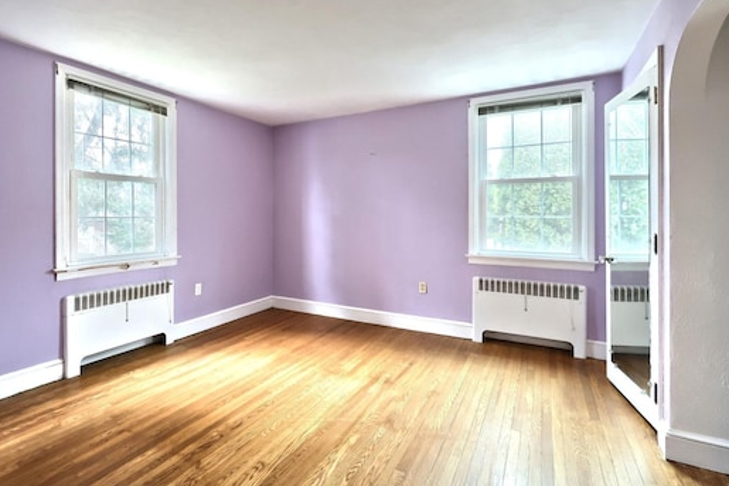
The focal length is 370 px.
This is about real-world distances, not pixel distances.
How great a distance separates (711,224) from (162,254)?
13.1ft

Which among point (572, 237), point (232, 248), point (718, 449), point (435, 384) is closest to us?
point (718, 449)

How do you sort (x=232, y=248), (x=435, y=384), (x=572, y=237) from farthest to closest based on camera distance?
(x=232, y=248), (x=572, y=237), (x=435, y=384)

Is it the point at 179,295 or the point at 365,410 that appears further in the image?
the point at 179,295

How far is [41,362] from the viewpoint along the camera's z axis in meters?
2.59

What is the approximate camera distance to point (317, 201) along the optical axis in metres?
4.55

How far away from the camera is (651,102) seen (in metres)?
2.19

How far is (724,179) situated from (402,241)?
8.54ft

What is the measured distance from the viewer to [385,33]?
2.36 meters

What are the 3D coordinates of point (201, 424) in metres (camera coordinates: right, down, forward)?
(-0.99, 1.08, 2.21)

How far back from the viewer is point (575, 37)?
8.28 ft

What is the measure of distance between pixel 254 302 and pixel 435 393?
2710mm

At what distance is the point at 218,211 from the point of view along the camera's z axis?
403cm

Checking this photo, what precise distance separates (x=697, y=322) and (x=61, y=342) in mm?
4032

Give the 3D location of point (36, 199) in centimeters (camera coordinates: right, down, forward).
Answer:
(-239, -32, 248)

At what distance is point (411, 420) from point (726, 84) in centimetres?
239

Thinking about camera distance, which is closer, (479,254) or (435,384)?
(435,384)

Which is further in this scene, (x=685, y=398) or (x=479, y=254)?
(x=479, y=254)

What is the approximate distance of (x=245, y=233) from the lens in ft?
14.5

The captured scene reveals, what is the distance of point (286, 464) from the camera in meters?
1.89

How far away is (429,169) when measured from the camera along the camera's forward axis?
3918mm

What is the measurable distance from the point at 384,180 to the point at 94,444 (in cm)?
330

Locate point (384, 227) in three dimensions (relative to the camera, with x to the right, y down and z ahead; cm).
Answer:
(20, -19, 420)
